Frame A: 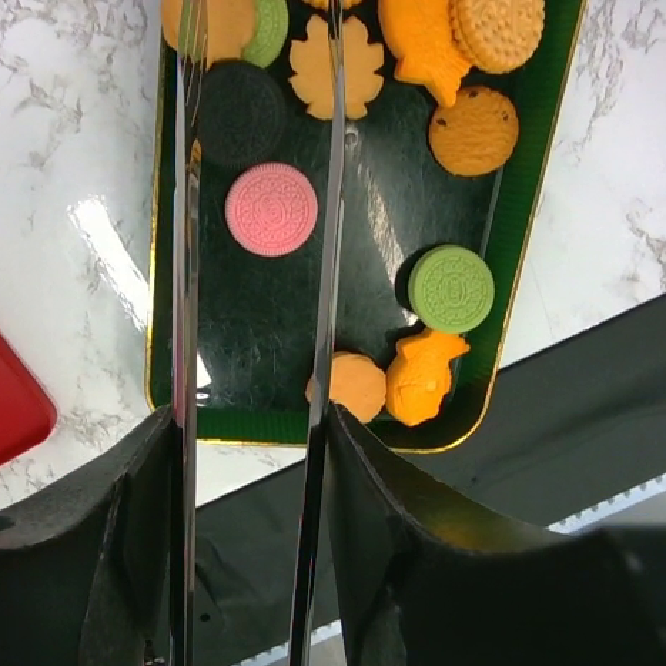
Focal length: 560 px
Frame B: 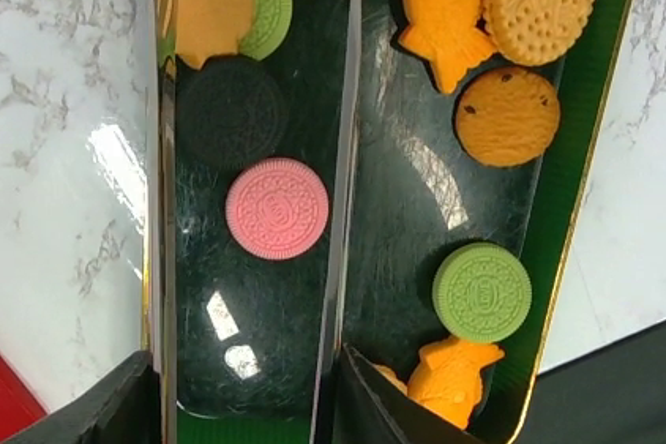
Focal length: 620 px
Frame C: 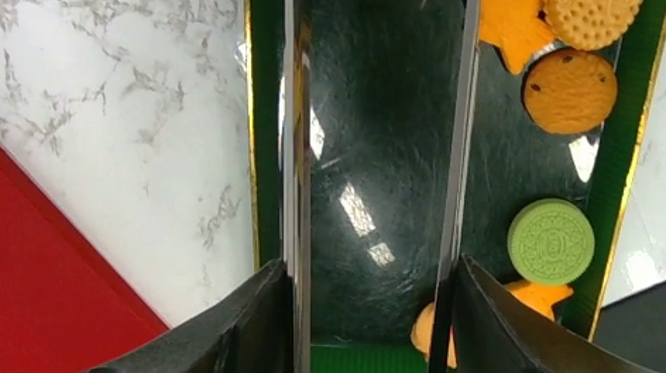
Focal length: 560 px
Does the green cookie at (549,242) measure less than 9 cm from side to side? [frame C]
yep
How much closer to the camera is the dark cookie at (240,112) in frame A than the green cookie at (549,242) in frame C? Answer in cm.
3.8
